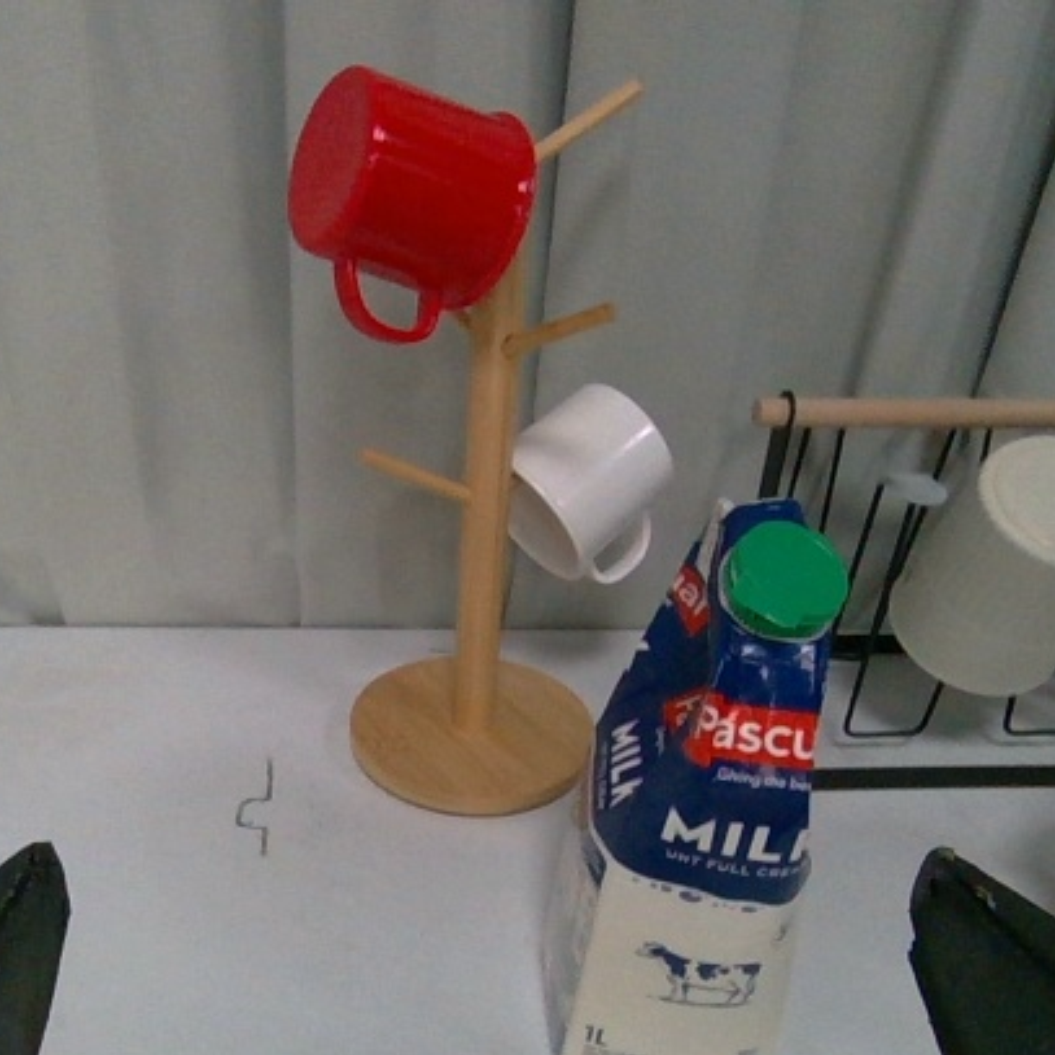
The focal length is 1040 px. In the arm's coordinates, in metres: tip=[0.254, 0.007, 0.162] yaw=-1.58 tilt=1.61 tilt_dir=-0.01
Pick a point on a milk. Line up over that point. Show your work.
Milk: pixel (701, 828)
Spot straight below the gripper: below the picture
Gap right in the picture ≈ 0.088 m
Gap up in the picture ≈ 0.157 m
Picture right, in the arm's axes = (cos(yaw), sin(yaw)) = (cos(-1.58), sin(-1.58)) = (-0.009, -1.000)
Picture up, in the arm's axes = (-sin(yaw), cos(yaw)) = (1.000, -0.009)
Move = gap right · picture right + gap up · picture up = 0.088 · (-0.009, -1.000) + 0.157 · (1.000, -0.009) = (0.156, -0.089) m
New position = tip + move = (0.254, 0.007) + (0.156, -0.089) = (0.410, -0.082) m
Distance to move = √(0.156² + (-0.089)²) = 0.180 m
Lined up before the move (within 0.02 m)? 0.180 ≥ 0.02, so no
